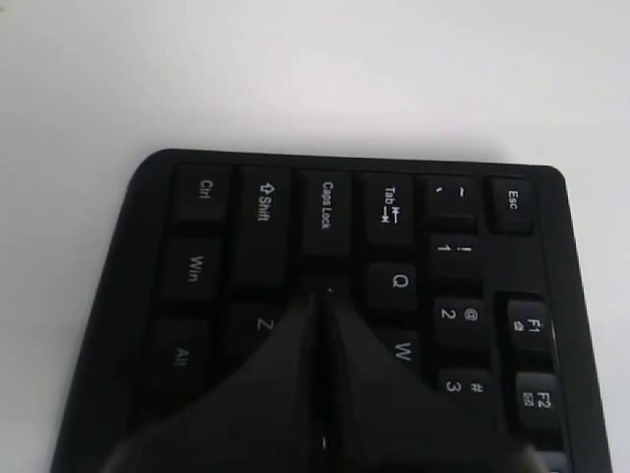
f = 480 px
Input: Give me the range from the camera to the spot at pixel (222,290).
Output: Roughly 13.8 centimeters.
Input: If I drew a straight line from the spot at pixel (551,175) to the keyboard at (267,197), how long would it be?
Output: About 9.1 centimeters, straight-line.
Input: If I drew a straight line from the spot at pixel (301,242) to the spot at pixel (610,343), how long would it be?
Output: My estimate is 10.6 centimeters.
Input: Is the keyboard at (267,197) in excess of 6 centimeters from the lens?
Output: yes
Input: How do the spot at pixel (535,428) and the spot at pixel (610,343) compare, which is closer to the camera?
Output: The spot at pixel (535,428) sits closer.
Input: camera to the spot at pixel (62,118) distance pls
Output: 17.3 centimeters.
